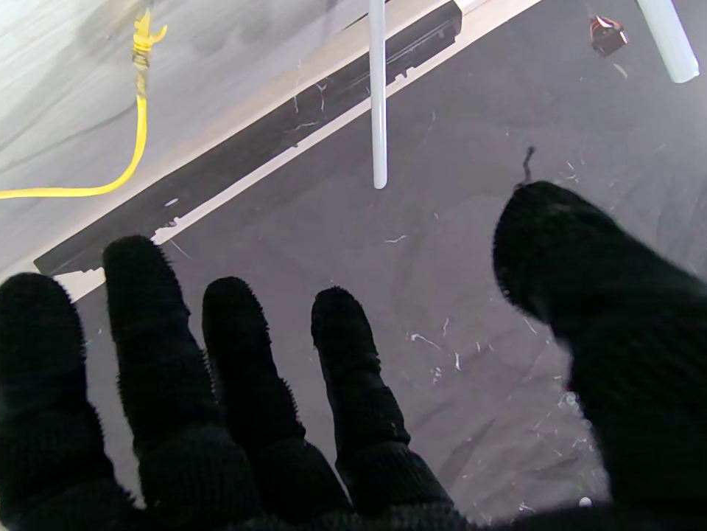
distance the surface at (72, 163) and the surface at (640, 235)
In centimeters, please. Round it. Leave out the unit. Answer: 69
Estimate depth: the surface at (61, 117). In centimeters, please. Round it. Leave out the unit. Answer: 24
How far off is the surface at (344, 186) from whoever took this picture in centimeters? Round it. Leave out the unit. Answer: 50
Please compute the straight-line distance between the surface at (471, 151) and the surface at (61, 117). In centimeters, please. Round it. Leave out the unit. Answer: 46
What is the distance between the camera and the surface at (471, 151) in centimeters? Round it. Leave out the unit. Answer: 54
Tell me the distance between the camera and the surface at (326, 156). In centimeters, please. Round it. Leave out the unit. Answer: 50
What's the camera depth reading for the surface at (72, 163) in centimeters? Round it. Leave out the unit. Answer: 30
